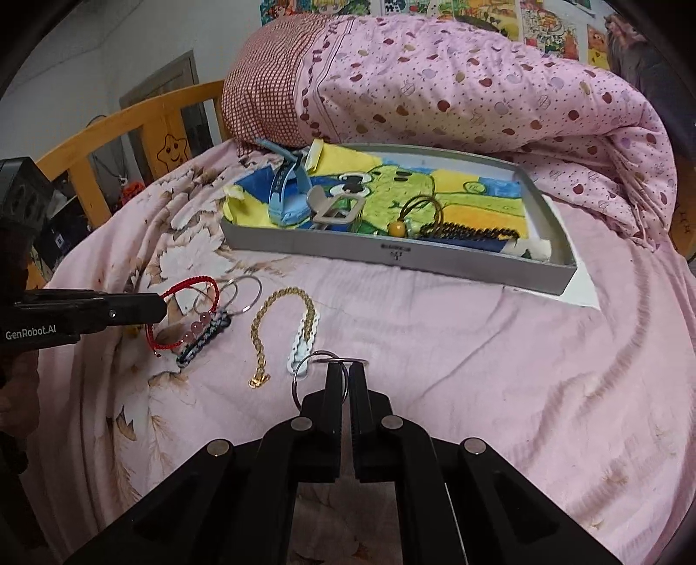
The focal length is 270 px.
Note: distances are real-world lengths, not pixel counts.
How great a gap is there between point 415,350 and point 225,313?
0.482ft

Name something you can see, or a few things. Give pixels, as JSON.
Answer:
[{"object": "pink dotted quilt", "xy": [479, 87]}]

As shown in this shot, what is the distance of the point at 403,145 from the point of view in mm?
355

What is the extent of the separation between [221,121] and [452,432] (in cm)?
82.4

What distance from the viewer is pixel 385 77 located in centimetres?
28.1

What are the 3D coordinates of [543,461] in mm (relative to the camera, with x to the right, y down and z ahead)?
(117, 92, 102)

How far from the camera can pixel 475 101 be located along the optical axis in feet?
0.82

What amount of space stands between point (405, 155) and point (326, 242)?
0.25 m

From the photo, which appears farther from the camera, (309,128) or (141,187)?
(141,187)

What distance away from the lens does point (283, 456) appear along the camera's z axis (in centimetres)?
6.4

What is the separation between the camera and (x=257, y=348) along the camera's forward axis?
7.07 inches

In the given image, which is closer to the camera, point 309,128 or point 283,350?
point 283,350

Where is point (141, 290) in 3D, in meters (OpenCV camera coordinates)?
(-0.219, -0.014, 0.229)

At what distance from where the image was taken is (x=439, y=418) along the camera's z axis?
0.14 meters

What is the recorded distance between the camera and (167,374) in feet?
0.53

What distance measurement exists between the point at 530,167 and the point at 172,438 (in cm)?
56.1

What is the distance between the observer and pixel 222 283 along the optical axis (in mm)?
231

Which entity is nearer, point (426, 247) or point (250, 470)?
point (250, 470)
